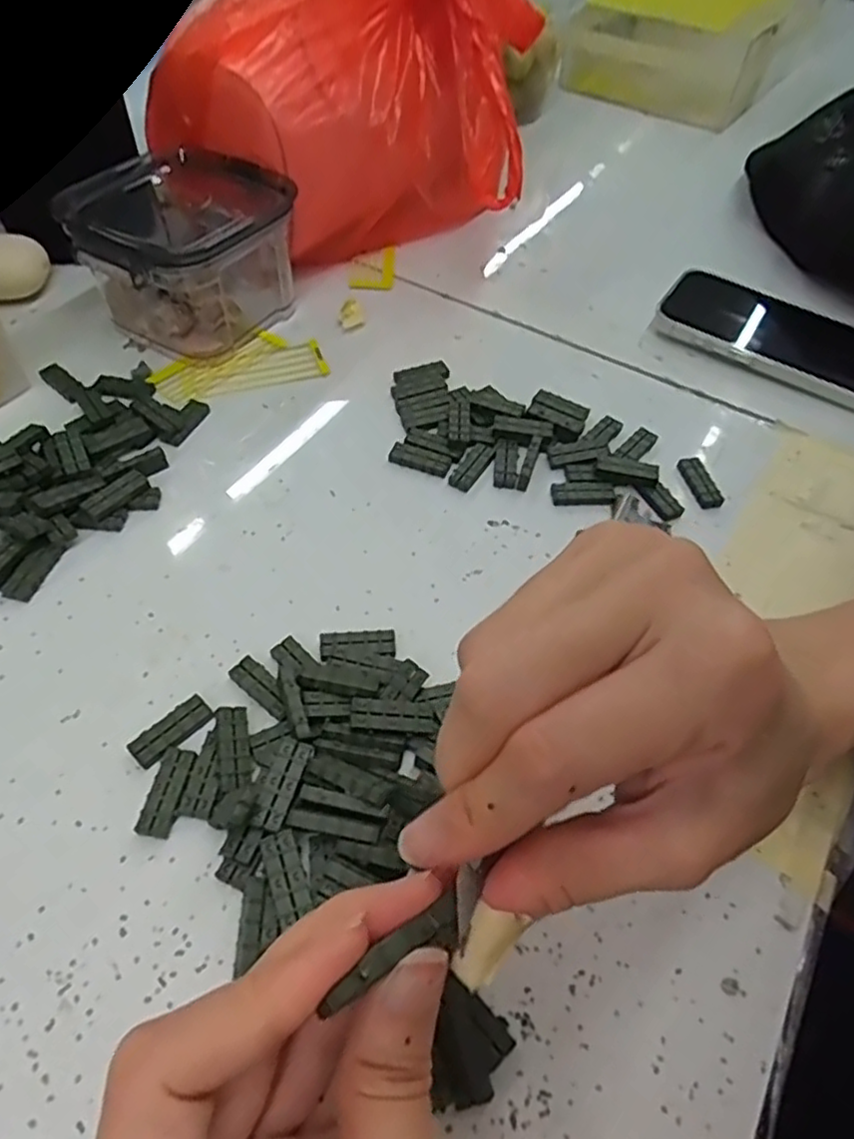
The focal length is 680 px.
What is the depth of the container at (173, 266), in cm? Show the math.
Opposite edges: (51, 206), (294, 206)
Physical size ≈ 14.2 cm
Size in the image = 294 − 51 = 243 px
Distance = focal length × physical size / size in the image = 680 × 14.2 / 243 = 39.7 cm
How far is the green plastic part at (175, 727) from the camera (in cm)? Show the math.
Opposite edges: (133, 759), (205, 703)
Physical size ≈ 3.6 cm
Size in the image = √((205 − 133)² + (759 − 703)²) = 91 px
Distance = focal length × physical size / size in the image = 680 × 3.6 / 91 = 26.9 cm
